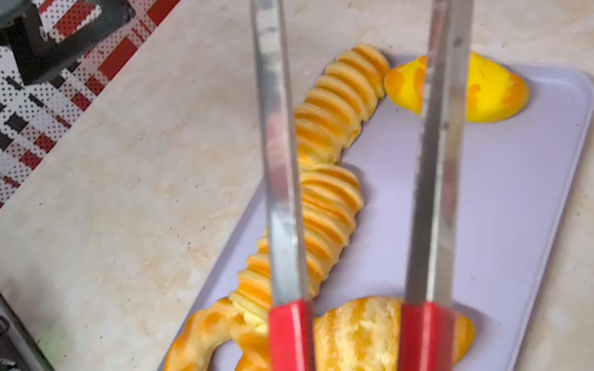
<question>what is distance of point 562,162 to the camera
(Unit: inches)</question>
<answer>Its depth is about 12.8 inches.</answer>
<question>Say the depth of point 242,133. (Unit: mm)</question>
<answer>Maybe 520 millimetres.</answer>
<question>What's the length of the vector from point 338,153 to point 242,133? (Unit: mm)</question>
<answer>142 millimetres or so.</answer>
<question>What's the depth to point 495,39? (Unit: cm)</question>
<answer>The camera is 42.1 centimetres from point 495,39.</answer>
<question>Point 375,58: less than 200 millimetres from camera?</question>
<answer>no</answer>
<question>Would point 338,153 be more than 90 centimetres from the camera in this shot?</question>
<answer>no</answer>
